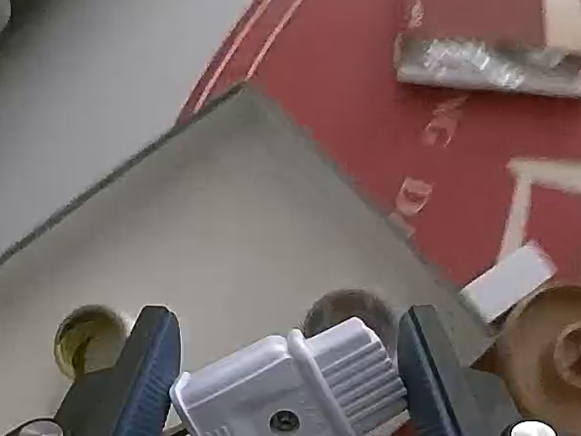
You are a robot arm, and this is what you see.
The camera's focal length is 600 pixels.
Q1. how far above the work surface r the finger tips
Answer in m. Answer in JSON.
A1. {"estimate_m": 0.180}

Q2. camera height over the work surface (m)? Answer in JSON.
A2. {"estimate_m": 0.308}

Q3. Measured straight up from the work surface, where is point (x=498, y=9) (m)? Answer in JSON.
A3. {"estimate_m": 0.022}

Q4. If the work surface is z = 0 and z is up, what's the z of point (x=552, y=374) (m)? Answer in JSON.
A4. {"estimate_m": 0.024}

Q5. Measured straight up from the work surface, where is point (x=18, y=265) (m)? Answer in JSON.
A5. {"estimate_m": 0.017}

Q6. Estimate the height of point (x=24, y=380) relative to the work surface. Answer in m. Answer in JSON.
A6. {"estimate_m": 0.000}

